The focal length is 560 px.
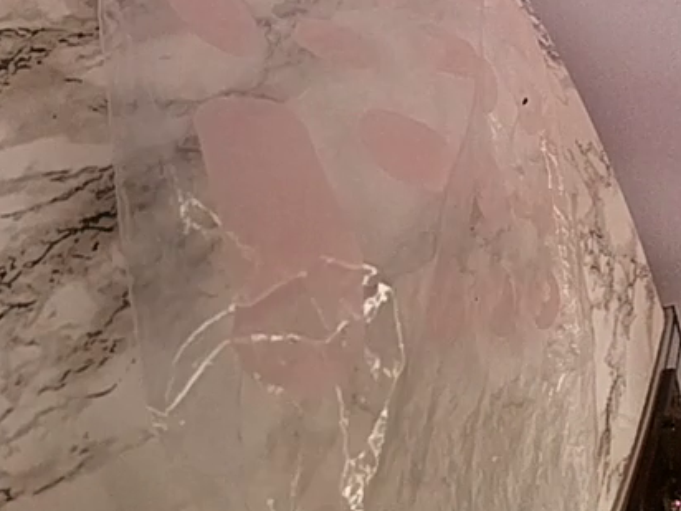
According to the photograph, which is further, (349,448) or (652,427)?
(652,427)

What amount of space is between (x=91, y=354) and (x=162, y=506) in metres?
0.04

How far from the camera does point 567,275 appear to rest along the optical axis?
326 mm

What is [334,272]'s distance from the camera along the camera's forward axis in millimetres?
177

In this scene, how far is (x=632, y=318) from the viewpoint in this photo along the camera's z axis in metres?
0.41

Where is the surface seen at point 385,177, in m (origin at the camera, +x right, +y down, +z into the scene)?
(0.018, -0.030, 0.214)

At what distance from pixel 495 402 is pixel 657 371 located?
0.32m

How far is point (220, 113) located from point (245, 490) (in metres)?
0.11

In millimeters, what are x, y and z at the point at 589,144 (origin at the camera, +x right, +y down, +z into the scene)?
(226, -104, 469)

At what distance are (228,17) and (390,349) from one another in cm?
12.8

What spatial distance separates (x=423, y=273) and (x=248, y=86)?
94mm

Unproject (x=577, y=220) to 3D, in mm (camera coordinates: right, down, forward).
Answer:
(168, -27, 372)

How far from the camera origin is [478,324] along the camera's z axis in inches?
9.07

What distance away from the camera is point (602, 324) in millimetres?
354

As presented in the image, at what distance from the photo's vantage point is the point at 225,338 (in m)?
0.14

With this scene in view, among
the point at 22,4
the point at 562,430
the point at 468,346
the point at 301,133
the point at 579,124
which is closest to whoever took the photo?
the point at 22,4

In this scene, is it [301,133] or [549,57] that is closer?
[301,133]

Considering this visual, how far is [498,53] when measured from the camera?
1.190 feet

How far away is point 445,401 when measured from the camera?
19.9 centimetres

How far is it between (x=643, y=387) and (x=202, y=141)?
401mm

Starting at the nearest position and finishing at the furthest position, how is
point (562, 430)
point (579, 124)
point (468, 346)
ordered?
point (468, 346) → point (562, 430) → point (579, 124)

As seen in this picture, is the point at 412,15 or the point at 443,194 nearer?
the point at 443,194

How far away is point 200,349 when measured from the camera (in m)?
0.13
